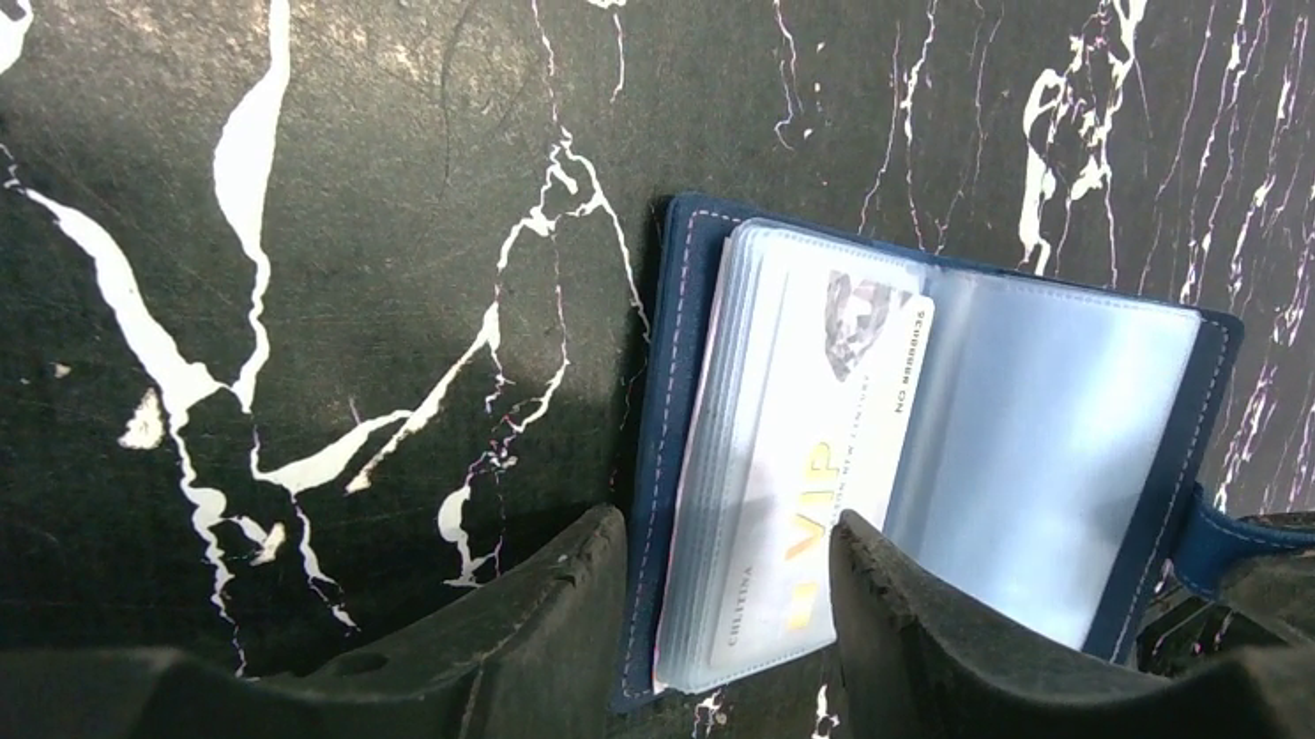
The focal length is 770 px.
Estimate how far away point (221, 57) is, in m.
0.09
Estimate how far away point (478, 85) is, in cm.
11.4
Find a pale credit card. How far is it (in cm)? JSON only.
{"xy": [856, 313], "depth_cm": 16.2}
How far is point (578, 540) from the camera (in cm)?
12.1
